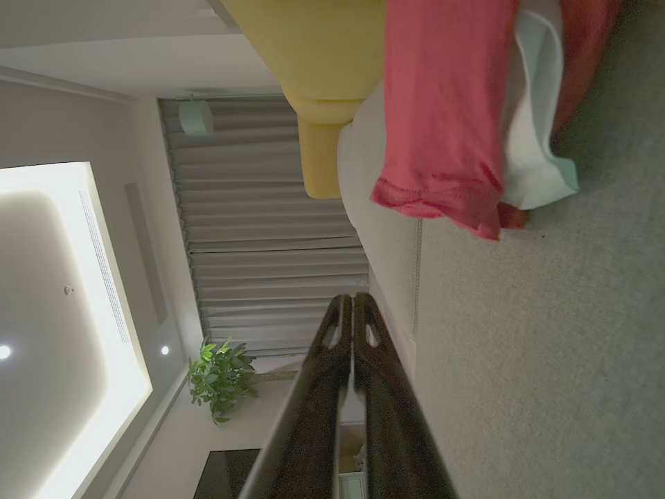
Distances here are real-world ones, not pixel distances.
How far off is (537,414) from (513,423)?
0.087ft

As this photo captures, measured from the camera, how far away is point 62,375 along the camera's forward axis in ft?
7.572

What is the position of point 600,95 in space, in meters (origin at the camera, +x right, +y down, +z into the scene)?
(0.102, -0.059, 0.126)

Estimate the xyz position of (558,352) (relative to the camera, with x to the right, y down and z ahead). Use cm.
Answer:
(10.5, 4.8, 15.0)

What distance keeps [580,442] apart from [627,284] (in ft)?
0.246

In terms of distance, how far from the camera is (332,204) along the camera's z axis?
3.763 m

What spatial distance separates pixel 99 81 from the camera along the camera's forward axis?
257.2cm

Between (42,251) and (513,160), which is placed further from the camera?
(42,251)

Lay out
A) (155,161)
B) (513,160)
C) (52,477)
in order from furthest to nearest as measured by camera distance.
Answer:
(155,161)
(52,477)
(513,160)

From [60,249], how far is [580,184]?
119.36 inches

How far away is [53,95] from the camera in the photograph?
99.05 inches

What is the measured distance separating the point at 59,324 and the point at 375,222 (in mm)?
2550

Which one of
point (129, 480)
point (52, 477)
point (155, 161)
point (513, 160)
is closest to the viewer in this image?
point (513, 160)

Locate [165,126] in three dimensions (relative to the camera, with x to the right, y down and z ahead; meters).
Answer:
(-1.650, -1.211, 3.545)

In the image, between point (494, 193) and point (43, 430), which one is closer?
point (494, 193)

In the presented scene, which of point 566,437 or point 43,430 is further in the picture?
point 43,430

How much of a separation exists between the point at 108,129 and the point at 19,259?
1489 millimetres

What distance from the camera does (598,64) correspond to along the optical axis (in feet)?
0.412

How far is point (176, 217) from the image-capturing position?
370.2 centimetres

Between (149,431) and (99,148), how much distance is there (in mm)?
2512

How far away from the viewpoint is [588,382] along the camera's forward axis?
0.434ft

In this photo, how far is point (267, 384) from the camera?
12.164 ft

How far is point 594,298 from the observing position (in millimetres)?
130
